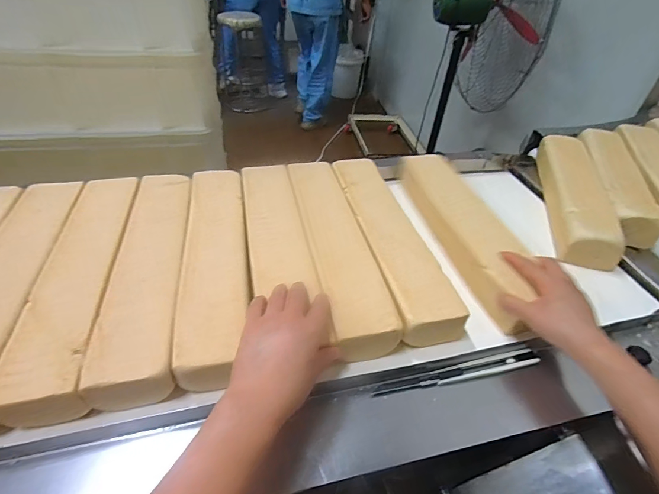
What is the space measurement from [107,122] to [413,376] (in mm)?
683

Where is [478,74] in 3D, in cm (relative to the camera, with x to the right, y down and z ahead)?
(60.7, -70.6, 151.2)

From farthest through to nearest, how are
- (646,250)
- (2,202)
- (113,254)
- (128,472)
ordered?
(646,250) → (2,202) → (113,254) → (128,472)

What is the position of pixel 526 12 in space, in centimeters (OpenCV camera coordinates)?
(60.6, -72.3, 113.8)

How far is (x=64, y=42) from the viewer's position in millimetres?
575

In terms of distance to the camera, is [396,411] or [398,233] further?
[398,233]

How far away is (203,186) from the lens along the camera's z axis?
57.3 cm

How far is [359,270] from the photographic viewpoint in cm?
45.4

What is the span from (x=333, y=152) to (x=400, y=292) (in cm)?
226.9

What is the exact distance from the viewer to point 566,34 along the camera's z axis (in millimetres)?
1311

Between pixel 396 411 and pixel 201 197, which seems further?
pixel 201 197

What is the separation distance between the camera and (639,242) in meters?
0.60

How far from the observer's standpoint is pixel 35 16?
549mm

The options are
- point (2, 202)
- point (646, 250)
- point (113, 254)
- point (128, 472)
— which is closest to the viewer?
point (128, 472)

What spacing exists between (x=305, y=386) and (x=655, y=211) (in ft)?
2.07

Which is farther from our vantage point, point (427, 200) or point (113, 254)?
point (427, 200)

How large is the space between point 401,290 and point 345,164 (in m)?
0.30

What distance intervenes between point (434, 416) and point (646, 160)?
2.385 ft

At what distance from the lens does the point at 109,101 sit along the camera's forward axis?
0.66 m

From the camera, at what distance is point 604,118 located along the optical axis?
1.33 metres

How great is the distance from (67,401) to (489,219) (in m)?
0.54

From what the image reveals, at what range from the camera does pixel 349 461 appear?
0.34m

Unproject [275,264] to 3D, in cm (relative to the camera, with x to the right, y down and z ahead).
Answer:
(-6.7, 2.1, 46.2)
